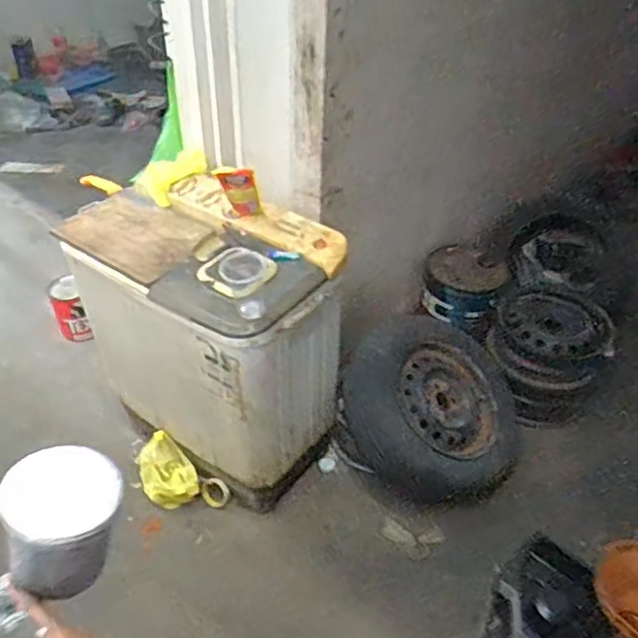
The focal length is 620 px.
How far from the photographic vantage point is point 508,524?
164.4 cm

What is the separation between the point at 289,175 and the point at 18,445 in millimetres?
1172

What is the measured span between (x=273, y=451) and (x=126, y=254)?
0.635 m

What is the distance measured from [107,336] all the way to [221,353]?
0.476 m

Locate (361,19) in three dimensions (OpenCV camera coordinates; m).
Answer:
(0.091, -0.634, 1.357)

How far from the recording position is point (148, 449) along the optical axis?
1.829 meters

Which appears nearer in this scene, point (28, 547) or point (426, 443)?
point (28, 547)

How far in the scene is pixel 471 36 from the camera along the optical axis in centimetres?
121.3

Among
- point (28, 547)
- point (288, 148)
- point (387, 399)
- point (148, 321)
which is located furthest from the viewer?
point (387, 399)

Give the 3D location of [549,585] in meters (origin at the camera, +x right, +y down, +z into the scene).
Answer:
(0.439, 0.507, 1.142)

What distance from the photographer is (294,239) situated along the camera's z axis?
1.508 metres

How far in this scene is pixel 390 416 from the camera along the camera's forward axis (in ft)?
6.004

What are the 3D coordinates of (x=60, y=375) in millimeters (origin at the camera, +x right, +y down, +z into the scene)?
(-856, 188, 2043)

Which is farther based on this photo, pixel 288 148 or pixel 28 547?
pixel 288 148

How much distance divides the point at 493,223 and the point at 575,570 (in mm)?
1114

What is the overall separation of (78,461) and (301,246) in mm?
1069

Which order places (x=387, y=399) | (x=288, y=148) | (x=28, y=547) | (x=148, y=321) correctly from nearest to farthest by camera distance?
(x=28, y=547) → (x=148, y=321) → (x=288, y=148) → (x=387, y=399)

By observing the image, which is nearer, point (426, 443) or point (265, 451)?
point (265, 451)

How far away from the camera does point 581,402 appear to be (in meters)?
2.017

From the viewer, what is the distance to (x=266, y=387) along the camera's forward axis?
4.933 ft

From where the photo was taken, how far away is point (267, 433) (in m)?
1.589

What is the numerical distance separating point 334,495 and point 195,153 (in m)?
1.082

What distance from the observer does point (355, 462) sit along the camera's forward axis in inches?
75.26
